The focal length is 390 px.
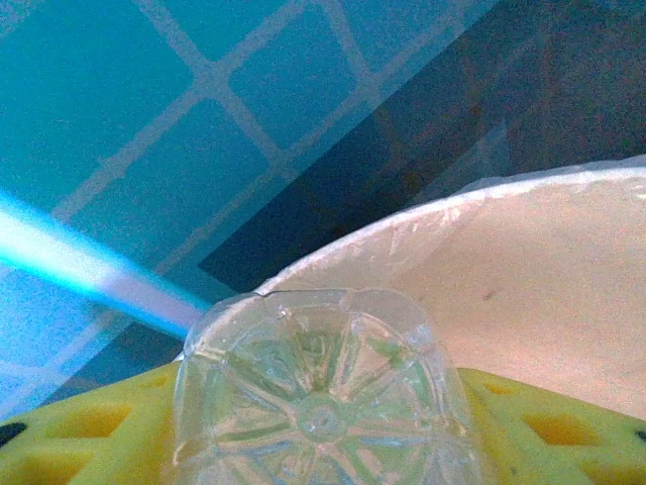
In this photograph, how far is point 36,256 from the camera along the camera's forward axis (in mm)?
106

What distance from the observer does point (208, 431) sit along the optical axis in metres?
0.070

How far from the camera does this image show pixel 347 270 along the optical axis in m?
0.113

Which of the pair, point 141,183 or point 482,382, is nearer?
point 482,382

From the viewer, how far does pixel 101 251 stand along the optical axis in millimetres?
114

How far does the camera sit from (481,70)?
0.148 meters

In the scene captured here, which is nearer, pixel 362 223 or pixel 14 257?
pixel 14 257

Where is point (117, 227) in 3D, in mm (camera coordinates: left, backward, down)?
(59, -113, -4)

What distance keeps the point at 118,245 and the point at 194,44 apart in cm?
6.1

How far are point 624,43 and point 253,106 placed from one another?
185 mm

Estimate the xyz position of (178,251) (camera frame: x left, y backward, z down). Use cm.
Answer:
(4.7, -12.8, 0.3)

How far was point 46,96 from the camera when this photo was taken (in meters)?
0.086

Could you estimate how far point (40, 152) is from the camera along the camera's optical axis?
9.2cm

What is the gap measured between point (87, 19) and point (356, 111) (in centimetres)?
7.8

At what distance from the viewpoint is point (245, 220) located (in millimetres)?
134

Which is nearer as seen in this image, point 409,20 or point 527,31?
point 409,20

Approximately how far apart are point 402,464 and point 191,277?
0.096 metres
